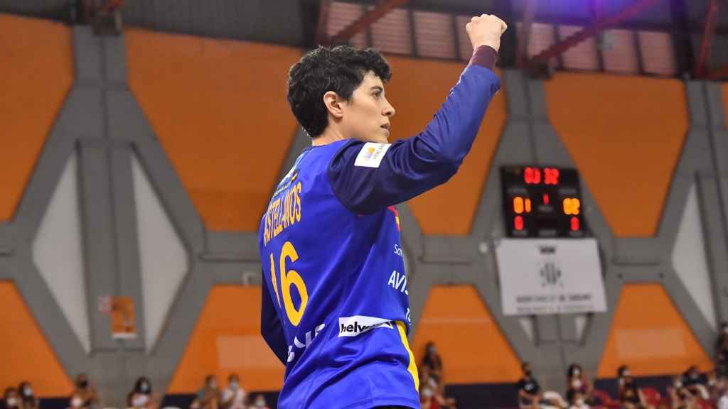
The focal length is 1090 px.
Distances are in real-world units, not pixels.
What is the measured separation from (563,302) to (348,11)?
7.14m

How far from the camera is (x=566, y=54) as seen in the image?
23.6 metres

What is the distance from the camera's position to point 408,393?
3041 millimetres

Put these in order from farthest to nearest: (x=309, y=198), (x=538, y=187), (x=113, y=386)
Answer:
(x=538, y=187) → (x=113, y=386) → (x=309, y=198)

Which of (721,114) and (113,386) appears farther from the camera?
(721,114)

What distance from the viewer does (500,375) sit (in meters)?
21.1

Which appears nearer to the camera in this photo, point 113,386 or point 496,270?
point 113,386

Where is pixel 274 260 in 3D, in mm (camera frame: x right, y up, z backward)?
(-282, -179, -3451)

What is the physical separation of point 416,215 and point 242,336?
4342mm

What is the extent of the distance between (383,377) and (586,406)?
17.5 meters

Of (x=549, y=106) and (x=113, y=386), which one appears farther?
(x=549, y=106)

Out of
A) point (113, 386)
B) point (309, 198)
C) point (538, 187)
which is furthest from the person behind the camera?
point (538, 187)

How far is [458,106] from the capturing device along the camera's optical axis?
120 inches

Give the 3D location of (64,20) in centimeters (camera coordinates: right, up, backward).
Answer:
(-510, 314, -1858)

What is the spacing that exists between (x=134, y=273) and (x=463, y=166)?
699cm

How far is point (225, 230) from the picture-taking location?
19.1 m

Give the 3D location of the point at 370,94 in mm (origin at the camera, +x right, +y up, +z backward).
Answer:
(19, 339, -3371)

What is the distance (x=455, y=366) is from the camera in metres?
20.7

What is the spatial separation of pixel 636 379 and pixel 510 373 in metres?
2.91

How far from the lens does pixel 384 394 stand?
2994mm

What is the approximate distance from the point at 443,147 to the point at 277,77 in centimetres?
1747

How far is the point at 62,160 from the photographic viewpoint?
59.0 ft

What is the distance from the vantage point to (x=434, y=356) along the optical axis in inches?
784
